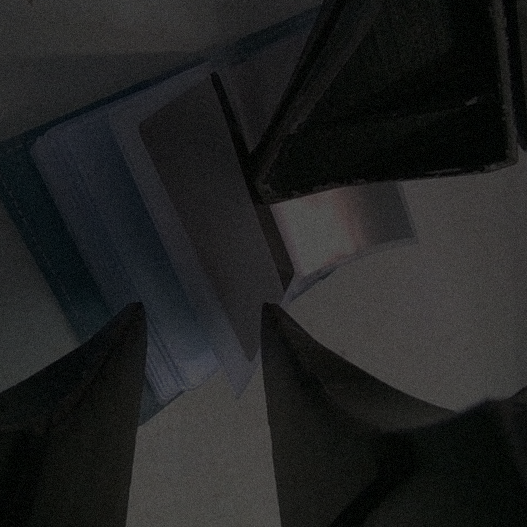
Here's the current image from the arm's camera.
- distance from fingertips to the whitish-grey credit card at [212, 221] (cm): 3
